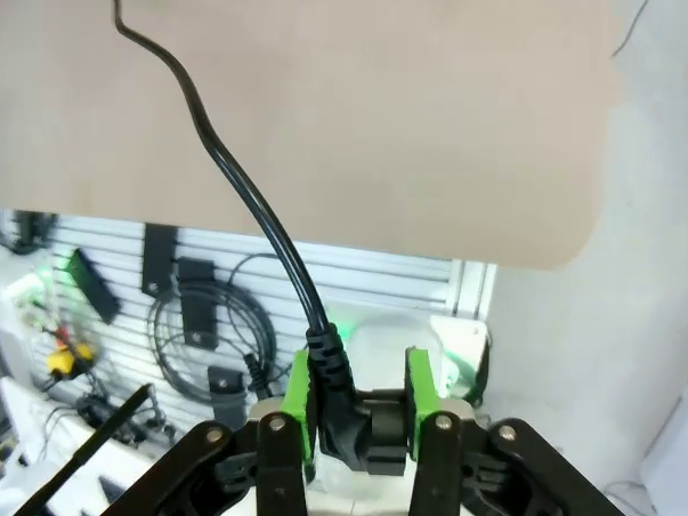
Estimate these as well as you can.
Camera-to-surface at (180,216) range?
[a] 21.0cm
[b] 43.9cm
-> b
Camera-to-surface at (506,182) range?
[a] 35.6cm
[b] 70.5cm
-> a
Camera-to-surface at (200,459) range?
[a] 5.0cm
[b] 1.5cm
[c] 2.8cm
[d] 9.1cm
-> d
Camera-to-surface at (73,230) range?
[a] 36.7cm
[b] 67.3cm
-> b
Camera-to-surface at (2,301) range?
[a] 32.1cm
[b] 63.1cm
-> b
Camera-to-surface at (620,396) range?
[a] 529.7cm
[b] 128.2cm
[c] 260.6cm
-> b
Is the surface at (507,301) less than 70cm away from where the picture was taken?
[a] Yes
[b] No
-> b
